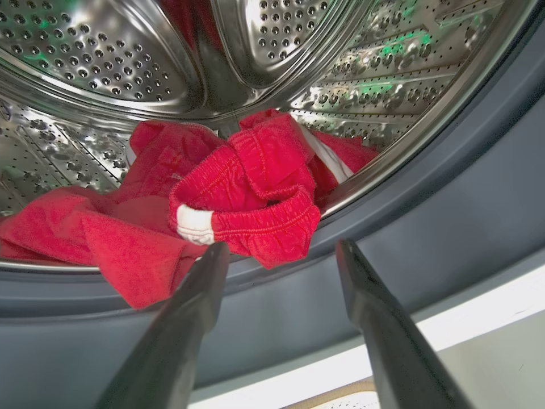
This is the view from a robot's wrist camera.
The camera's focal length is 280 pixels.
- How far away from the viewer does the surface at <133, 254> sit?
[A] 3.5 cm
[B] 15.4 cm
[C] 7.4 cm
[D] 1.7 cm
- B
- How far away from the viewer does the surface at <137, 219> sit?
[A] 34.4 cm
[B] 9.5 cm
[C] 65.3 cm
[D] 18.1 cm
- D
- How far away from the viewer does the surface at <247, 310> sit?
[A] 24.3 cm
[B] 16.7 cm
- B
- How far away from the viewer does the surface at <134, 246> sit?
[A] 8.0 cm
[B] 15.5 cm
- B
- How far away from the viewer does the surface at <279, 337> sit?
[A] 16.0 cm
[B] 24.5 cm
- A
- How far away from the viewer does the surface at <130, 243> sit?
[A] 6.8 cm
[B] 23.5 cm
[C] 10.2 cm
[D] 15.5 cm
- D
